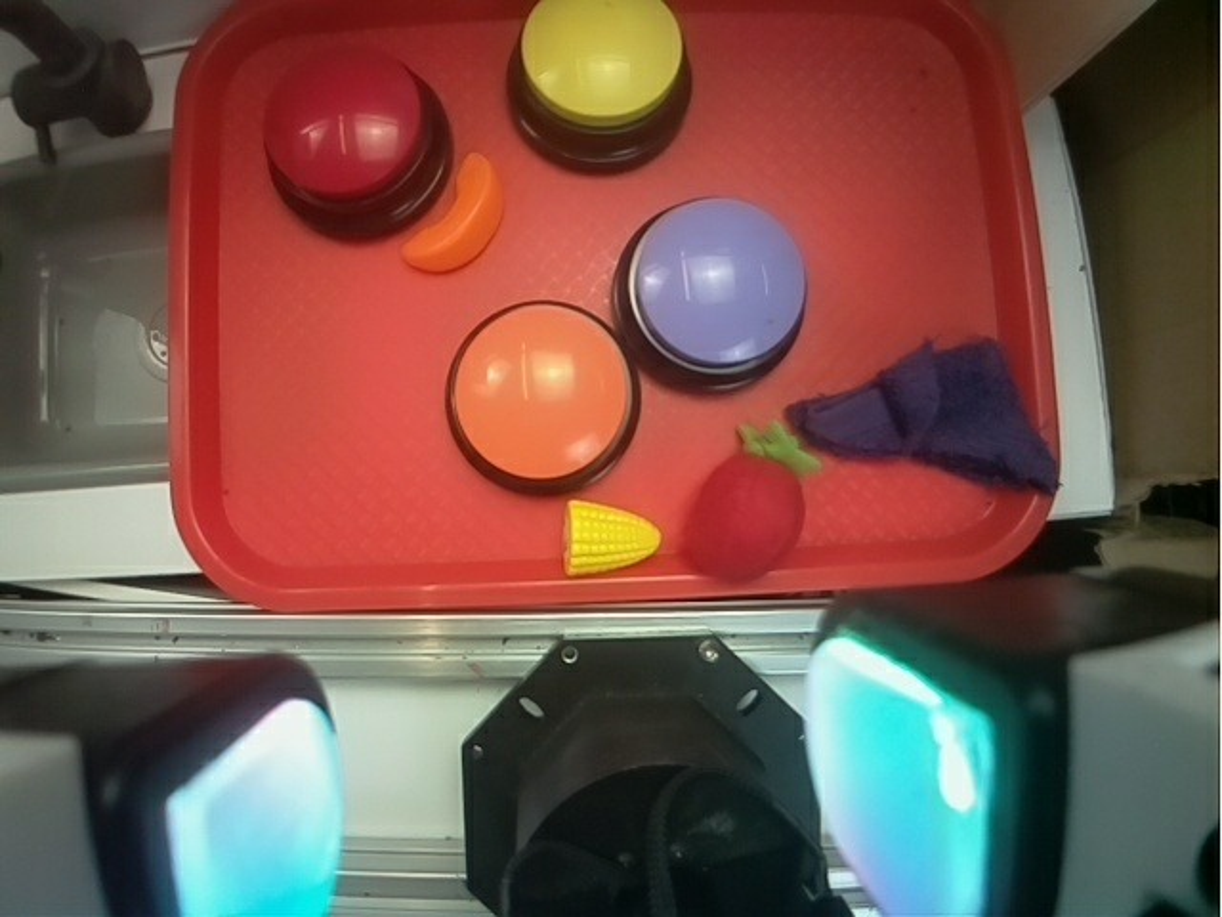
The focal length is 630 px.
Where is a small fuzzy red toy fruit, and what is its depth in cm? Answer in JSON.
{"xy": [745, 511], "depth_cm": 25.7}
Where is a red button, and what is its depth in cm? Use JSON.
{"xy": [346, 123], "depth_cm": 26.0}
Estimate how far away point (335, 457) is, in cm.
28.7
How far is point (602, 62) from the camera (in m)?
0.269
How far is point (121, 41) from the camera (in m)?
0.277
